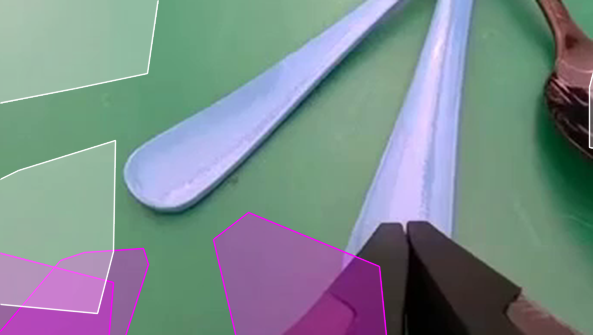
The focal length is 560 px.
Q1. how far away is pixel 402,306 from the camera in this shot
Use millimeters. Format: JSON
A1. {"value_mm": 70}

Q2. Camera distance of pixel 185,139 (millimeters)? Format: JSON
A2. {"value_mm": 133}

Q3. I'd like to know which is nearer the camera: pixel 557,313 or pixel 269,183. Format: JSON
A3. {"value": "pixel 557,313"}

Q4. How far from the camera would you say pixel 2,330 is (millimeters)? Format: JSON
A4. {"value_mm": 117}

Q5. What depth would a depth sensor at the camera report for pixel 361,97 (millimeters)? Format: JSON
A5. {"value_mm": 134}

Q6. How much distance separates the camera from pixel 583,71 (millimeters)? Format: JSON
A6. {"value_mm": 110}

